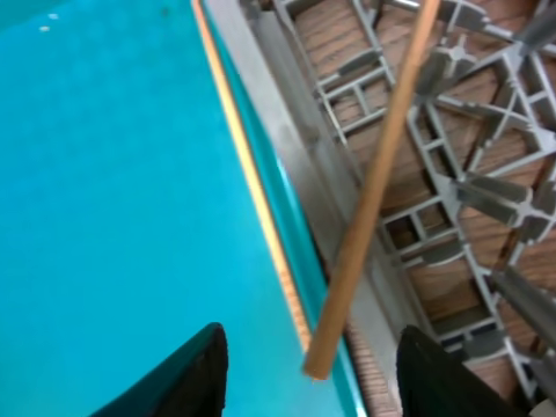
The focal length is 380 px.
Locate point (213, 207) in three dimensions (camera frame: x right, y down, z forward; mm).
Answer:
(-39, 0, 236)

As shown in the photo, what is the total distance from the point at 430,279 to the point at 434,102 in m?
0.098

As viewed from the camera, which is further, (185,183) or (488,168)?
(185,183)

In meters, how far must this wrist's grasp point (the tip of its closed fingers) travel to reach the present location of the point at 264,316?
0.148

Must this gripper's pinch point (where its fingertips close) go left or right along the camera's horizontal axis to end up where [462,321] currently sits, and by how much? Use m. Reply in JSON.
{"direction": "right", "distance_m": 0.097}

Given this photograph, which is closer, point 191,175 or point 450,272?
point 450,272

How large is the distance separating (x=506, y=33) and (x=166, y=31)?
0.613ft

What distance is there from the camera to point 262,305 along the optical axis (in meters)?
0.237

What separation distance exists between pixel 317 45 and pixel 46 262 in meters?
0.233

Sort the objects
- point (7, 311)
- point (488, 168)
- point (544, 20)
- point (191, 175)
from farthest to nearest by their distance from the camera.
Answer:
point (7, 311), point (191, 175), point (488, 168), point (544, 20)

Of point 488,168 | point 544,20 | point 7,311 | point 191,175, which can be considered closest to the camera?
point 544,20

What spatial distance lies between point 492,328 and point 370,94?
0.147 m

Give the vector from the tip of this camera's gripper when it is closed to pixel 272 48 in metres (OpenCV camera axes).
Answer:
(-0.010, -0.090, 0.037)

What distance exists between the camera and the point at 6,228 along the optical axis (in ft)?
0.918

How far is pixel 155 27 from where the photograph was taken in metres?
0.228

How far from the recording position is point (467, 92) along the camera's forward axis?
188 millimetres

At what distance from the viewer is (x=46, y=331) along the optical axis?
0.935 feet

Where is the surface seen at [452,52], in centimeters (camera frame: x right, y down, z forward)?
(8.3, -7.4, 17.1)

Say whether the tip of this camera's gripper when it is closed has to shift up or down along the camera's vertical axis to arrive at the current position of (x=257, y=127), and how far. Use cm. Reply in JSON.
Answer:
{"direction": "up", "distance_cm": 8.1}

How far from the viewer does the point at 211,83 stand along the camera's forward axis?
225mm

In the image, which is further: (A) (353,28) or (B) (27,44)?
(B) (27,44)

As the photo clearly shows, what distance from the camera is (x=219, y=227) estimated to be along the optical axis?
0.237m

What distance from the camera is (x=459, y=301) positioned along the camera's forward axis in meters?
0.206

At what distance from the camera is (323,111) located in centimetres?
20.0

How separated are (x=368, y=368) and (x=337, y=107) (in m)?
0.158

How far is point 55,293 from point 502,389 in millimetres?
298

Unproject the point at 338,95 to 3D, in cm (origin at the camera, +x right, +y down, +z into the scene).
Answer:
(3.4, -6.3, 20.7)
